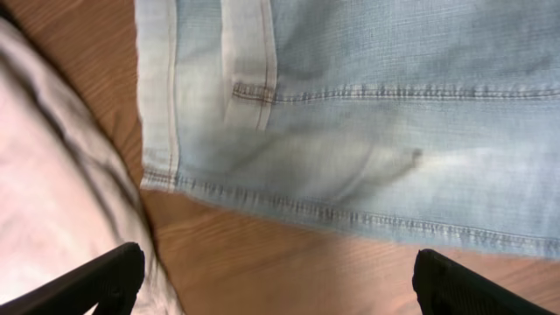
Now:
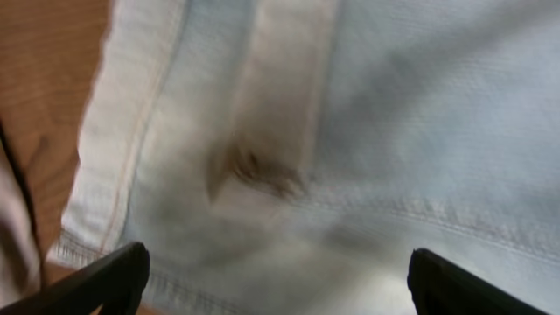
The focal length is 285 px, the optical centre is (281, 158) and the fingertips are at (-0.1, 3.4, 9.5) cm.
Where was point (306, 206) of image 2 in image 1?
[281, 107]
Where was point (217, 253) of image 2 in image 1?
[241, 158]
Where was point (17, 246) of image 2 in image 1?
[123, 181]
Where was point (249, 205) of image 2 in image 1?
[245, 116]
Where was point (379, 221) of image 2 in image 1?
[332, 106]
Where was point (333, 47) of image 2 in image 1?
out of view
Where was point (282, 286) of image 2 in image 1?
[286, 170]
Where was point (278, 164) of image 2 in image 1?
[255, 83]
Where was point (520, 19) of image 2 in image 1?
out of view
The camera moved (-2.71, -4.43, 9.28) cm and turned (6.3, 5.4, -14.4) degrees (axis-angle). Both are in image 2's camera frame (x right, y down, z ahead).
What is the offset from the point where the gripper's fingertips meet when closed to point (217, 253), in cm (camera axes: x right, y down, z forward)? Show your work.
Same point in image 1: (241, 158)
Lens distortion: small
With the camera's turn undone = (241, 158) rotated by (-6.3, -5.4, 14.4) degrees = (211, 176)
Disparity in y = 176 - 253 = -77 px
Pixels from centre = 176 - 158 = 18 px
Depth = (focal length * move down - pixels from centre * move ahead) / disparity = (285 * (-4.43) - 18 * 9.28) / (-77) = (-1262.55 - 167.04) / (-77) = -1429.59 / (-77) = 18.6 cm
Right of the camera = (x - centre x) * depth / focal length = (217 - 281) * 18.6 / 285 = -4.2 cm
Down from the camera = (y - centre y) * depth / focal length = (253 - 158) * 18.6 / 285 = 6.2 cm
From the fingertips = (right, down, depth) - fingertips = (-4.2, 6.2, 18.6) - (-0.1, 3.4, 9.5) = (-4.1, 2.8, 9.1) cm
Would closing now pinch that exact spot? no
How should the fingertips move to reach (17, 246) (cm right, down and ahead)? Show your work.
Same point in image 1: (123, 181)
Lens distortion: small
With the camera's turn undone = (123, 181) rotated by (-6.3, -5.4, 14.4) degrees = (80, 168)
Disparity in y = 168 - 246 = -78 px
Pixels from centre = 168 - 158 = 10 px
Depth = (focal length * move down - pixels from centre * move ahead) / disparity = (285 * (-4.43) - 10 * 9.28) / (-78) = (-1262.55 - 92.8) / (-78) = -1355.35 / (-78) = 17.4 cm
Right of the camera ~ -16.3 cm
Down from the camera ~ 5.4 cm
From the fingertips = (right, down, depth) - fingertips = (-16.3, 5.4, 17.4) - (-0.1, 3.4, 9.5) = (-16.2, 2.0, 7.9) cm
Would closing now pinch that exact spot? no
